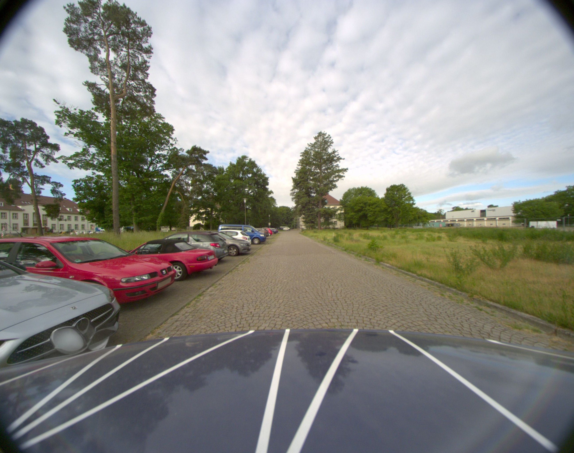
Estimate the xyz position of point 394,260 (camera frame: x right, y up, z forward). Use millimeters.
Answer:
(4715, -1378, 8915)

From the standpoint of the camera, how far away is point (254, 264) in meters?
9.51

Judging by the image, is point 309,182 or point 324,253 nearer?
point 324,253

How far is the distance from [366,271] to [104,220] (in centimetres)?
7196

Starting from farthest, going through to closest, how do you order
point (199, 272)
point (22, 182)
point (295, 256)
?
point (22, 182) > point (295, 256) > point (199, 272)

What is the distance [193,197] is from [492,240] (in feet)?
155

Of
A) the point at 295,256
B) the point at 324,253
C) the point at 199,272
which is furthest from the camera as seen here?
the point at 324,253

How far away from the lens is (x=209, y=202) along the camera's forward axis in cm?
5170

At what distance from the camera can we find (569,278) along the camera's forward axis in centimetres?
568

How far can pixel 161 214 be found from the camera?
4083 centimetres

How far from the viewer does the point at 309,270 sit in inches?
301

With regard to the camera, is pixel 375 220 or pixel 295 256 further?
pixel 375 220

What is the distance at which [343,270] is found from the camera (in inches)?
303

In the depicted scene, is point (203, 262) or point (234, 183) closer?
point (203, 262)

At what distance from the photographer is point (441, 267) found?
25.0ft

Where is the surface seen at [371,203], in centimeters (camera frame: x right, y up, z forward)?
(2519, 747, 6066)

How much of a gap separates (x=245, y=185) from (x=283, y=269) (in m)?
60.9

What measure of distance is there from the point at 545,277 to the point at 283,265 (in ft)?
27.5

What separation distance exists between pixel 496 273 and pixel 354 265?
4.49m

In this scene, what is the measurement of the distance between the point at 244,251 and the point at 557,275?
12010mm

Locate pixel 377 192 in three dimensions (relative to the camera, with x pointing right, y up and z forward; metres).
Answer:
(35.13, 14.04, 78.93)

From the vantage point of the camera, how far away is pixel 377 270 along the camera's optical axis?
26.4ft

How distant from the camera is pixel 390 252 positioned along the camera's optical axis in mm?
10493
